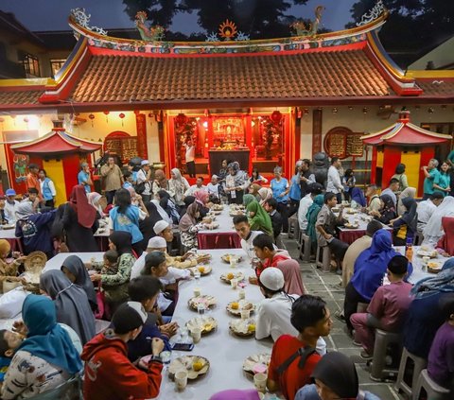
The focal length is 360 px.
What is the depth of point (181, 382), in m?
2.85
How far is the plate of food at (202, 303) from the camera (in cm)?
417.6
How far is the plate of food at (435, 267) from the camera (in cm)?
510.2
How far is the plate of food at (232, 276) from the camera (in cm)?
482.0
